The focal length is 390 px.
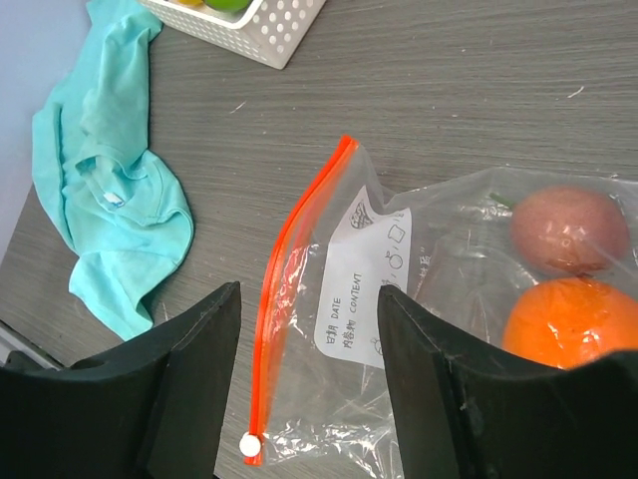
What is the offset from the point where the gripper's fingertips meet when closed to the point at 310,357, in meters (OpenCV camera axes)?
(0.000, 0.056, 0.105)

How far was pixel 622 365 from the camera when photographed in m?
0.04

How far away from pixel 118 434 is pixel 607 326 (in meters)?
0.23

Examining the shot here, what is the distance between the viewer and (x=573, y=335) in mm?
203

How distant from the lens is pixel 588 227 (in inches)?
8.79

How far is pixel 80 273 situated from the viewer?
0.50 meters

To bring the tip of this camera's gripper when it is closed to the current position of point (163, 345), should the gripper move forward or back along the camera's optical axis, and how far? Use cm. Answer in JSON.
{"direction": "back", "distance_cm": 6.3}

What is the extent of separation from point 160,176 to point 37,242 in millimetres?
292

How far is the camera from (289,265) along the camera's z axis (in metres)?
0.24

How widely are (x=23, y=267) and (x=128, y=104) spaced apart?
1.063 feet

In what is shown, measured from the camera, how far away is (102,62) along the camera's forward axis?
547mm

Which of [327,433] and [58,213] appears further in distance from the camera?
[58,213]

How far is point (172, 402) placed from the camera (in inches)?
3.07

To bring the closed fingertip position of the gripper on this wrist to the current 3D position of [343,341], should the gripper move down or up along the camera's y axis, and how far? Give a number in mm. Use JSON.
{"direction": "down", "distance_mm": 42}

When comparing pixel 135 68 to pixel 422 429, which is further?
pixel 135 68

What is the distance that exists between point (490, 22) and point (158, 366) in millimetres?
393

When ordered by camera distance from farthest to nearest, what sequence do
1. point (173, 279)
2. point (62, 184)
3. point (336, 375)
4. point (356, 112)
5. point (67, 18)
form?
point (67, 18) > point (62, 184) > point (173, 279) > point (356, 112) > point (336, 375)

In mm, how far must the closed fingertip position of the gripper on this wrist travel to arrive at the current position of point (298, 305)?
98

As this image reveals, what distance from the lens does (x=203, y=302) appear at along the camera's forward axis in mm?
120

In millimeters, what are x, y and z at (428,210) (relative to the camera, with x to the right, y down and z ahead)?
(96, -28, 328)

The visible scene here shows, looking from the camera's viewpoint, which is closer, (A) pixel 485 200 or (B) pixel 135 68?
(A) pixel 485 200

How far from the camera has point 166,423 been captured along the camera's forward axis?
7.5 cm

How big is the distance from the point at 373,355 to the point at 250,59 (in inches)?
15.64

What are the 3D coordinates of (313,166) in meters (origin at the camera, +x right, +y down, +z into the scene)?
(0.000, -0.079, 0.396)

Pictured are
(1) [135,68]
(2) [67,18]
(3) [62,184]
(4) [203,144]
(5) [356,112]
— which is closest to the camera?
(5) [356,112]

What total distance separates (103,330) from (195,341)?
471 millimetres

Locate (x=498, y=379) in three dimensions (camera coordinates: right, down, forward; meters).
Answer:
(0.025, 0.018, 0.052)
